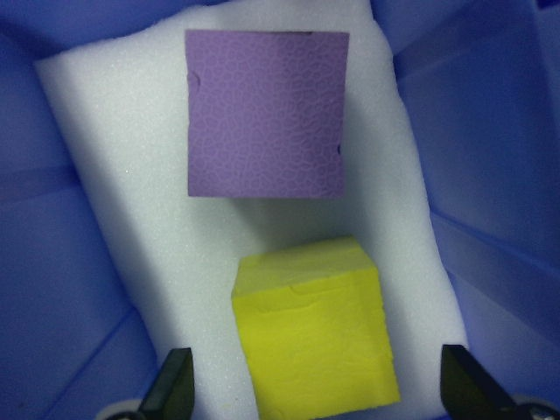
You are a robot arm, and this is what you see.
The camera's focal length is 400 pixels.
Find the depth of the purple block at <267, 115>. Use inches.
5.8

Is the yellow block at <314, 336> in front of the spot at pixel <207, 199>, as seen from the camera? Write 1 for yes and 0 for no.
1

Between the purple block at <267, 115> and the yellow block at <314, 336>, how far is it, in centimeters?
9.0

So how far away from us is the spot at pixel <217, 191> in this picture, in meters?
0.152

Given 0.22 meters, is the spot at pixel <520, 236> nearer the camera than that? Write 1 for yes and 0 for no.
1

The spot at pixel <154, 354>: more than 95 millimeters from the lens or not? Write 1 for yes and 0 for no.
1

